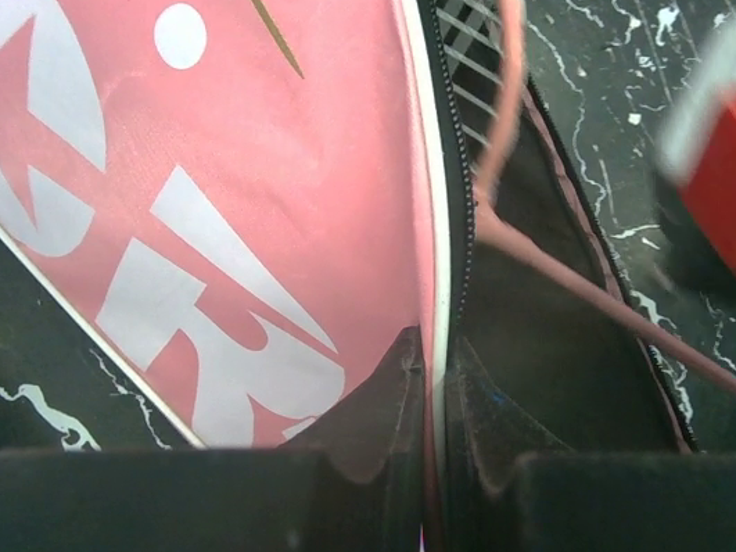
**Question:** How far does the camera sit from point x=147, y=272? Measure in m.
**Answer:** 0.269

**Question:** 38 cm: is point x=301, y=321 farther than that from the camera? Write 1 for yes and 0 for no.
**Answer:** 0

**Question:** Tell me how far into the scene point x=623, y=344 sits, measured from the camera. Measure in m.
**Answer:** 0.296

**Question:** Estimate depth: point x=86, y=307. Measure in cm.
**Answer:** 28.1

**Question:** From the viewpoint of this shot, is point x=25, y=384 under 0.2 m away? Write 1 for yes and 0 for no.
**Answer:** 0

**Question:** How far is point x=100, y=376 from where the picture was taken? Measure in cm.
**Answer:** 28.8

